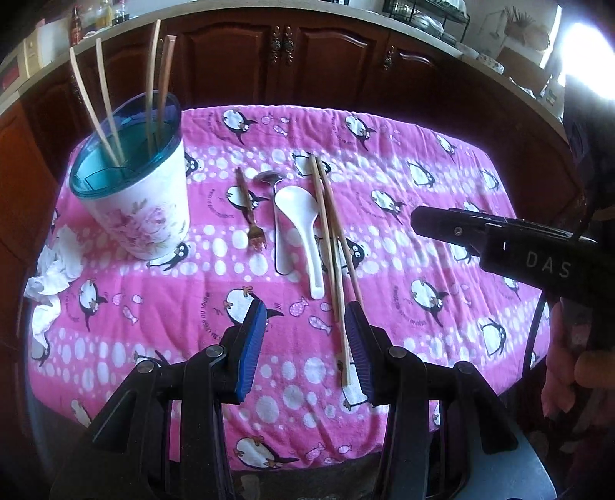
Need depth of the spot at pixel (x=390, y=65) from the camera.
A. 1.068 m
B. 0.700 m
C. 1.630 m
B.
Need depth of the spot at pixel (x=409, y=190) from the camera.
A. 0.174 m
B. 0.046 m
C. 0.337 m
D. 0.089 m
C.
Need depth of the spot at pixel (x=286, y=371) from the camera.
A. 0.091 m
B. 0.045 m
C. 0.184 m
C.
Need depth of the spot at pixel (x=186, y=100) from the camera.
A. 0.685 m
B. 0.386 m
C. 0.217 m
A.
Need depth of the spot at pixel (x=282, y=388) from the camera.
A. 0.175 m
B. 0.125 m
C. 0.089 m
A.
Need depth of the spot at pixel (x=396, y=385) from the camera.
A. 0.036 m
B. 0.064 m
B.
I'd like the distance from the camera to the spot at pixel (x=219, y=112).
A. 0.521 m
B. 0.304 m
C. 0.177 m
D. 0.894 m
B.
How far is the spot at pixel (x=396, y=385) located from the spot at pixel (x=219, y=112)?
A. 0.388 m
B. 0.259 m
A.
